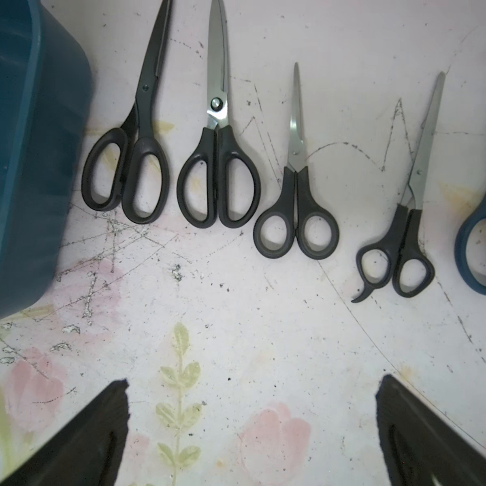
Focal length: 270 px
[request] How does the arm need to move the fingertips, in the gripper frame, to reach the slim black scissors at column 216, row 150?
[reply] Left: 1.1 inches, up: 2.0 inches, forward: 6.3 inches.
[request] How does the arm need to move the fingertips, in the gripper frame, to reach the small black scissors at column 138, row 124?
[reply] Left: 3.7 inches, up: 2.6 inches, forward: 6.9 inches.
